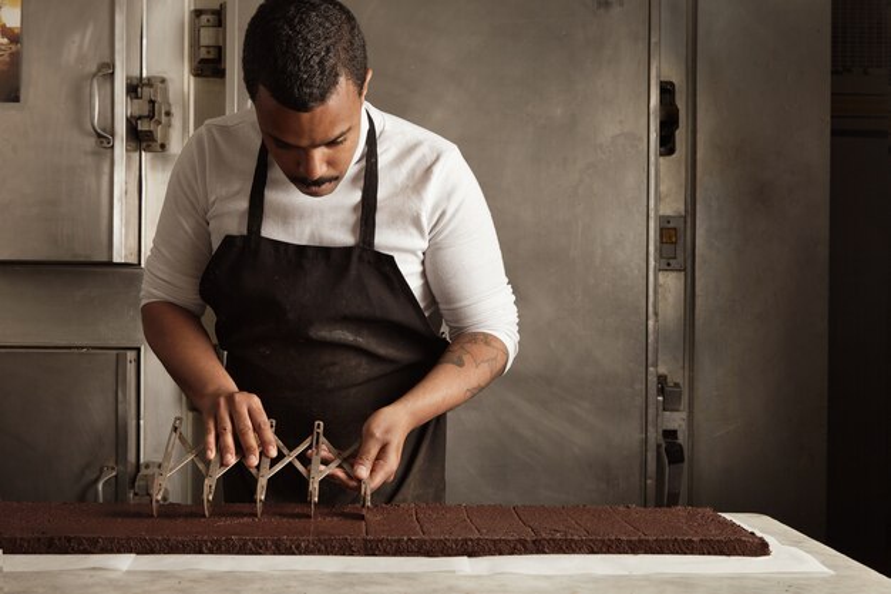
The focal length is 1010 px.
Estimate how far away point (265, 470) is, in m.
1.663
